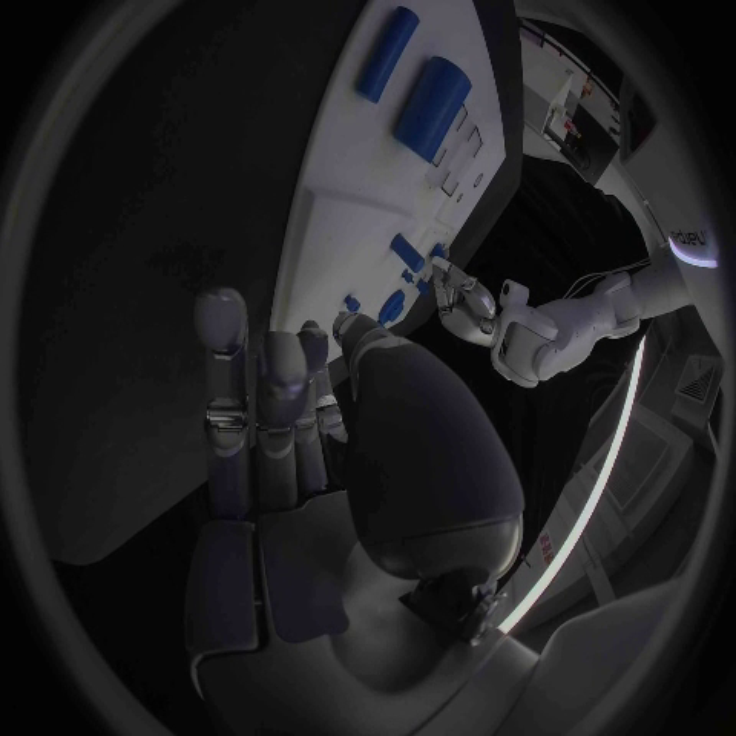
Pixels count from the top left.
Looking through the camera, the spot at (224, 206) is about 8 centimeters away.
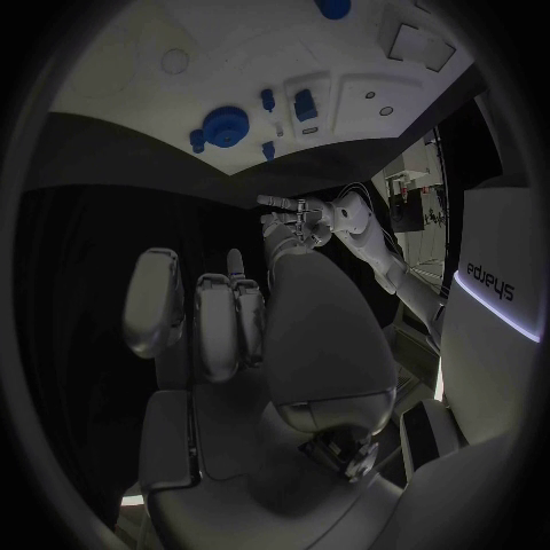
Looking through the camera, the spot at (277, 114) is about 16 centimeters away.
